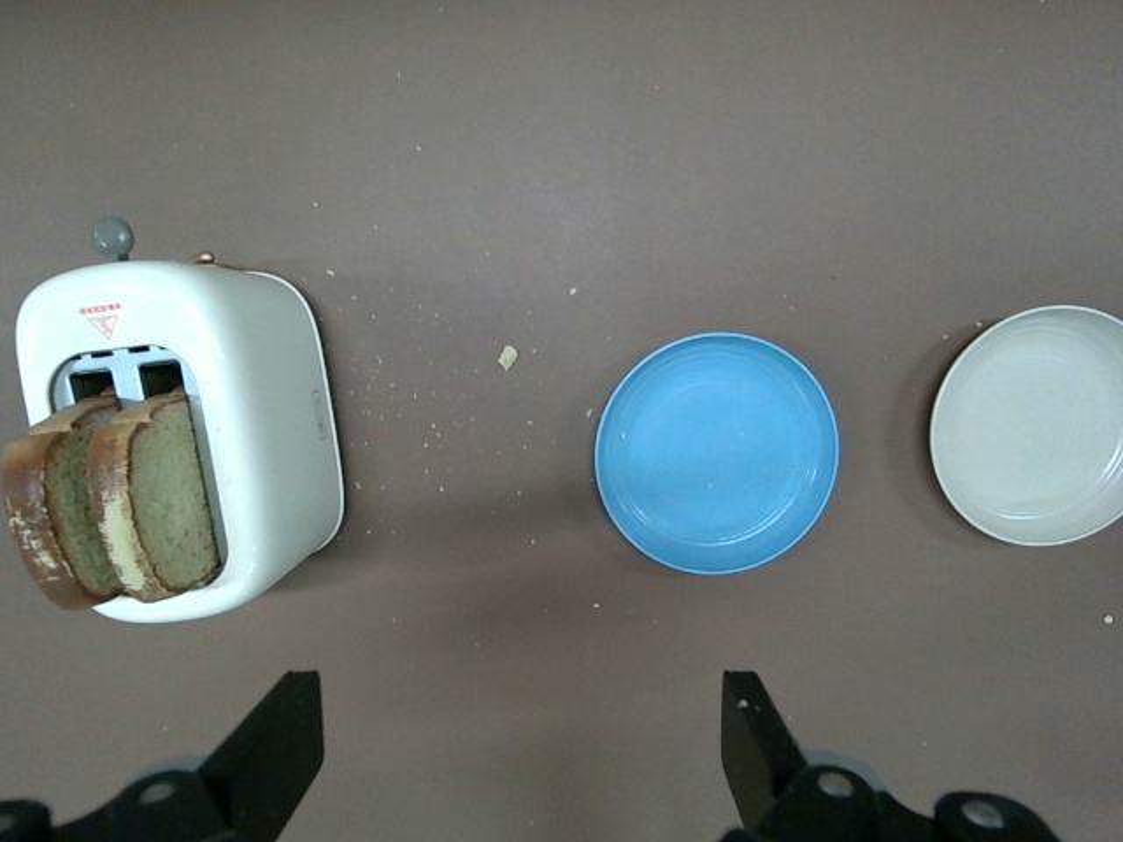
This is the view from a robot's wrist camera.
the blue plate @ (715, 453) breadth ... 0.201 m
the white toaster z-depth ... 0.430 m
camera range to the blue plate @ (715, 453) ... 0.568 m
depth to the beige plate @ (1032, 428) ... 0.566 m
